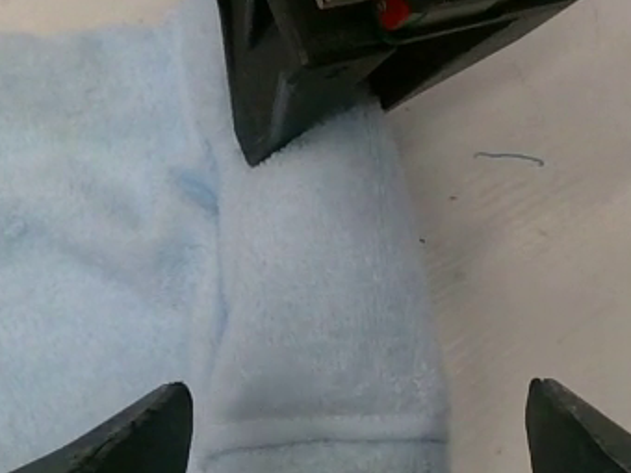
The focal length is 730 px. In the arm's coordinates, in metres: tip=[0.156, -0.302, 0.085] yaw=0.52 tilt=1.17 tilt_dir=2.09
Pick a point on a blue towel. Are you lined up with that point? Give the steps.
Blue towel: at (41, 236)
Where the gripper would land if lowered straight down: (345, 421)
Gap right in the image ≈ -0.090 m
Gap up in the image ≈ 0.058 m
Image right, in the arm's axes = (cos(yaw), sin(yaw)) = (cos(0.52), sin(0.52)) = (0.868, 0.497)
Image up, in the arm's axes = (-sin(yaw), cos(yaw)) = (-0.497, 0.868)
Move = gap right × image right + gap up × image up = -0.090 × (0.868, 0.497) + 0.058 × (-0.497, 0.868) = (-0.107, 0.006) m
Target = tip + move = (0.156, -0.302) + (-0.107, 0.006) = (0.049, -0.296) m
Length of the move = √((-0.107)² + 0.006²) = 0.107 m
Lined up (within 0.02 m)? 0.107 ≥ 0.02, so no
